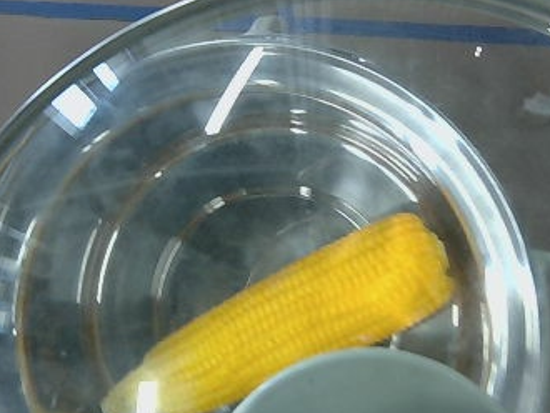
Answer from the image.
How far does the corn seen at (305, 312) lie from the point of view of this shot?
12.4 inches
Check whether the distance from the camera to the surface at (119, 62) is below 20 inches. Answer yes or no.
Yes
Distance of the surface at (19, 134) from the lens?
8.3 inches
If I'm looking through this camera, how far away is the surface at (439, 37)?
16.0 inches
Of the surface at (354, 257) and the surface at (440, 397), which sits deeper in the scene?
The surface at (354, 257)
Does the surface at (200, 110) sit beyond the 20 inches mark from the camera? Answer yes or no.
No
